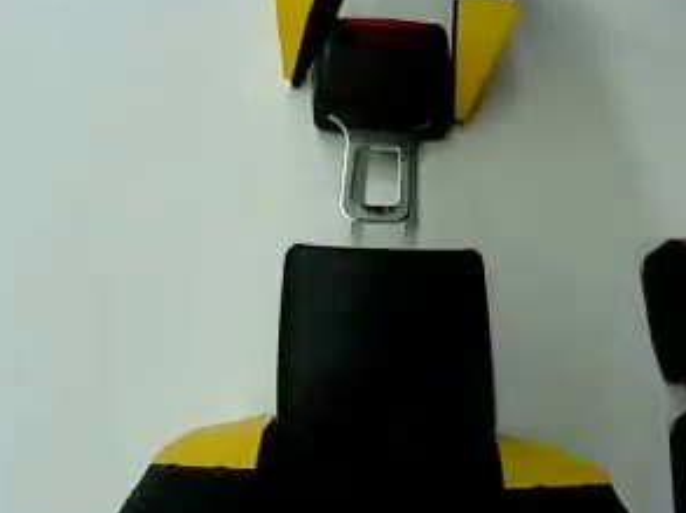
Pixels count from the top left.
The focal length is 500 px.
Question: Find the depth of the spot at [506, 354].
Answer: approximately 13.7 centimeters

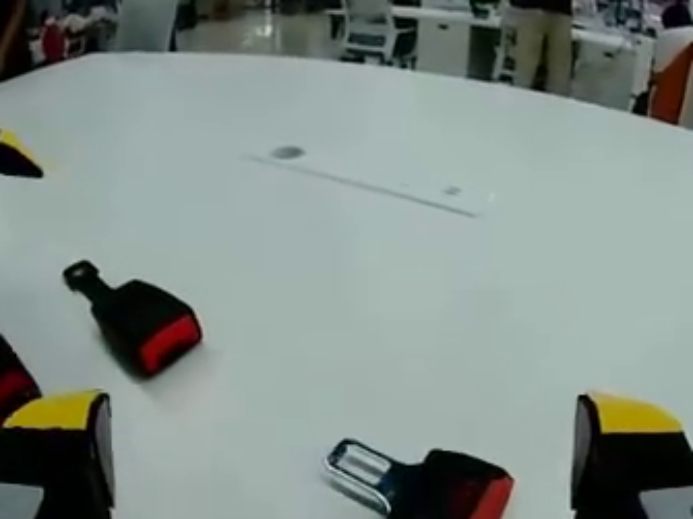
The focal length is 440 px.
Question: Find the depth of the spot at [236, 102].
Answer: approximately 76.4 centimeters

